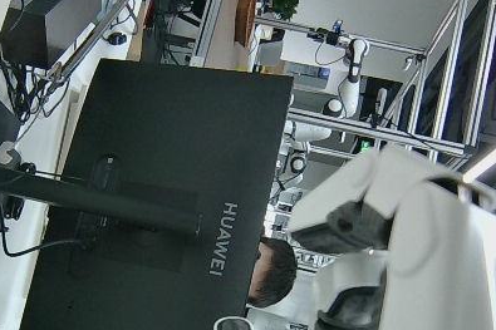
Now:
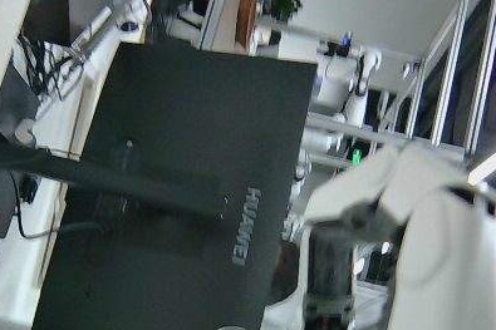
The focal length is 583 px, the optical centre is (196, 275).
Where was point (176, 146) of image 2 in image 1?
[154, 162]
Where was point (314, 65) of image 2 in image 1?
[291, 78]
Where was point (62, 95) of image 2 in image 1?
[46, 112]
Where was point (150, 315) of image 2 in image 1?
[130, 328]
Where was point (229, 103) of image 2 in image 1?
[205, 119]
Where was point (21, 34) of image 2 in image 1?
[0, 59]
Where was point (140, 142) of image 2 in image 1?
[120, 158]
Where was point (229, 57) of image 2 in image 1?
[205, 73]
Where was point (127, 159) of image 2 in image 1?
[108, 176]
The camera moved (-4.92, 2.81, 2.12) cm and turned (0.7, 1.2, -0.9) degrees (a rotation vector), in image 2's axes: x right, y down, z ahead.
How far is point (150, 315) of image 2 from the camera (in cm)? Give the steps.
In image 1: (130, 328)
Lens distortion: small
Corrected for the turn = (130, 328) rotated by (-0.7, -1.2, 0.9) degrees = (117, 334)
Parallax in x = 117 - 150 = -33 px
Pixels from centre = 117 - 196 = -79 px
Depth = (focal length * move right - pixels from centre * move ahead) / parallax = (583 * (-4.92) - (-79) * 2.12) / (-33) = (-2868.36 - (-167.48)) / (-33) = -2700.88 / (-33) = 81.8 cm
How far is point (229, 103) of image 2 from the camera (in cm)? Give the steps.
In image 1: (205, 119)
Lens distortion: small
Corrected for the turn = (205, 119) rotated by (-0.7, -1.2, 0.9) degrees = (195, 127)
Parallax in x = 195 - 229 = -34 px
Pixels from centre = 195 - 196 = -1 px
Depth = (focal length * move right - pixels from centre * move ahead) / parallax = (583 * (-4.92) - (-1) * 2.12) / (-34) = (-2868.36 - (-2.12)) / (-34) = -2866.24 / (-34) = 84.3 cm
